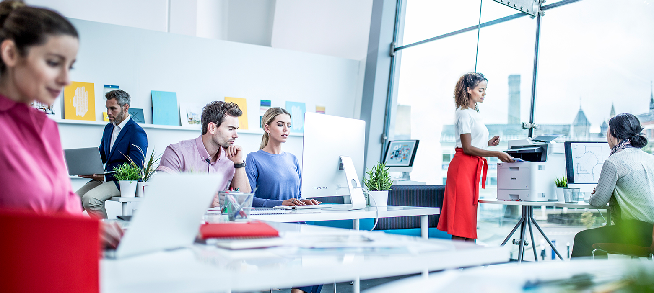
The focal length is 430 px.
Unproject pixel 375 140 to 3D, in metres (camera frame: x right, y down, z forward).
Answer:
(0.63, -0.07, 5.68)

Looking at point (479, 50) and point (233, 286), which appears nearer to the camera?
point (233, 286)

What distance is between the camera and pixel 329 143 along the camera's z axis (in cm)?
219

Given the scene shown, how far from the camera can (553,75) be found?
3.84m

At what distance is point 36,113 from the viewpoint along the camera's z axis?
0.85m

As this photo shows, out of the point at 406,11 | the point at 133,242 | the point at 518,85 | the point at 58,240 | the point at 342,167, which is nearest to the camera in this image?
the point at 58,240

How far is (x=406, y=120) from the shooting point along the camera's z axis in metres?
5.55

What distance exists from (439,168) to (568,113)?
1.62 metres

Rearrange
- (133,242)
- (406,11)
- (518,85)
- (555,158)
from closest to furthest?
1. (133,242)
2. (555,158)
3. (518,85)
4. (406,11)

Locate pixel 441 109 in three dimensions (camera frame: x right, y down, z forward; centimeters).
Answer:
(133, -43, 504)

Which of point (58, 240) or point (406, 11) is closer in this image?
point (58, 240)

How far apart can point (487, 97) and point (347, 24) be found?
242cm

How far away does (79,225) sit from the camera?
557mm

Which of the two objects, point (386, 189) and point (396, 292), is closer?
point (396, 292)

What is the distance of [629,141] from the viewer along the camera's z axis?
274cm

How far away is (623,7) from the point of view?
3.42 meters

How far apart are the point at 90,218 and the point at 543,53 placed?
4128 millimetres

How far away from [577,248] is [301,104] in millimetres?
3575

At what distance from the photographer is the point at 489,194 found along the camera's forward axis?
4184mm

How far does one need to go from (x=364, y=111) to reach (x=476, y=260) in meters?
4.95

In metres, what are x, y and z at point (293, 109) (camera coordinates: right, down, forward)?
(-0.42, -0.48, 5.53)

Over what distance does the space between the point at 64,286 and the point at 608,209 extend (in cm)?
326

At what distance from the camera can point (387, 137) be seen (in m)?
5.72
